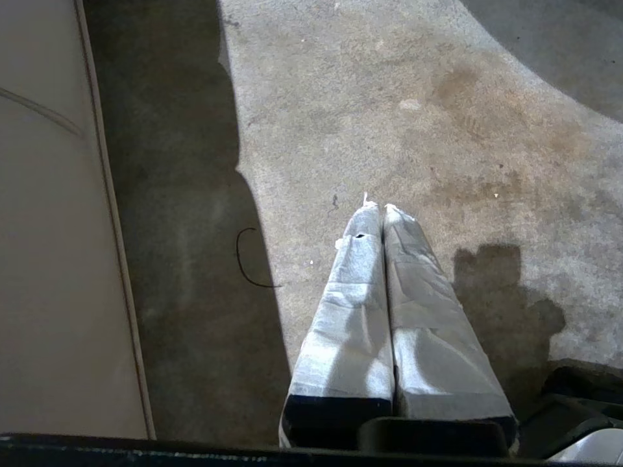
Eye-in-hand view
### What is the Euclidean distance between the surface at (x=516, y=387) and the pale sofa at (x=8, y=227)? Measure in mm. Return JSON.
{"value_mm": 600}

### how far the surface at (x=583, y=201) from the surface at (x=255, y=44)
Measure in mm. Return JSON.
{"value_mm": 516}

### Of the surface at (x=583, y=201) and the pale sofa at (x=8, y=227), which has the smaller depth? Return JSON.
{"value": "pale sofa at (x=8, y=227)"}

